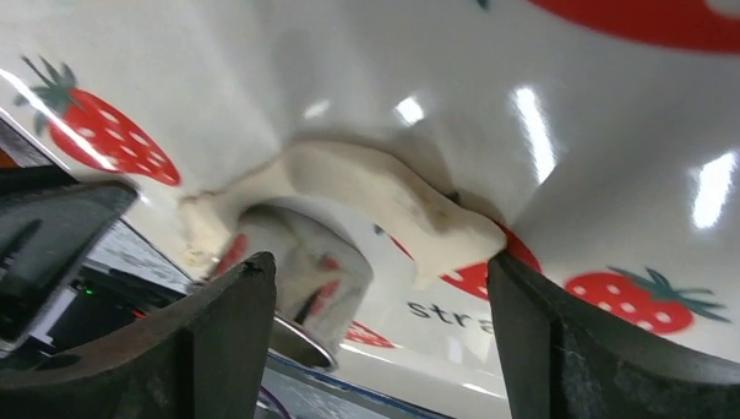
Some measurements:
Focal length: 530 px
Tell me how far into the scene the spot at pixel <388, 241> sits, measured from the camera. Give it in millimeters.
170 mm
Estimate the distance between the camera and the spot at pixel <169, 26>. Give it in millimeters.
127 mm
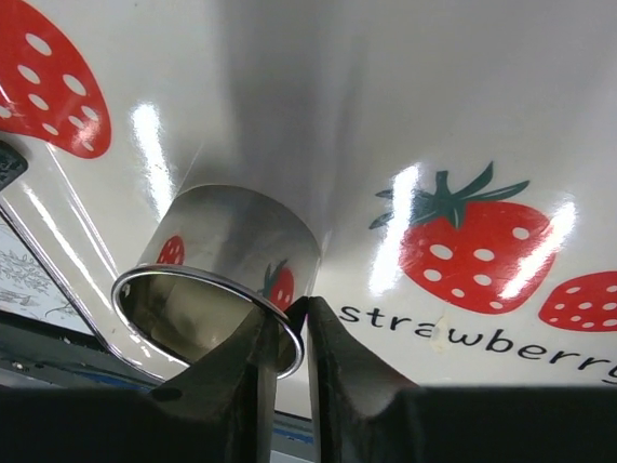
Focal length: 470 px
Tell me how far into the scene the spot at pixel <61, 386> sits, measured from the camera. Give it in millimeters.
411 mm
Estimate the distance between the camera and the spot at pixel <235, 156>. Give it in millimeters.
132 mm
